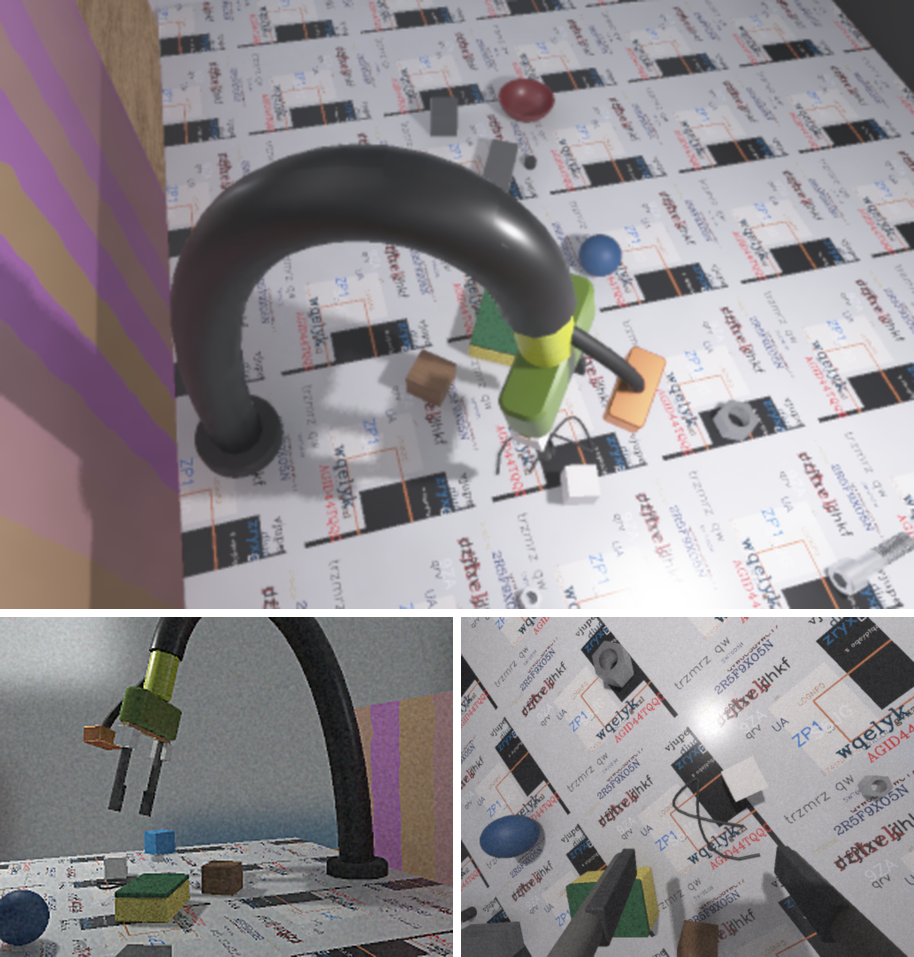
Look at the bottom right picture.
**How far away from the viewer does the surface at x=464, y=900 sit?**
Roughly 28.2 centimetres

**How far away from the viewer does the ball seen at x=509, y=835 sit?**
Roughly 20.2 centimetres

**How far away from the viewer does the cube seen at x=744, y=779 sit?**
Roughly 16.1 centimetres

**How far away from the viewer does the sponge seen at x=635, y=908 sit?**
Roughly 18.5 centimetres

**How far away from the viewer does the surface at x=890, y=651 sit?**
Roughly 16.2 centimetres

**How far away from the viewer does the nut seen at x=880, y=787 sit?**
Roughly 16.4 centimetres

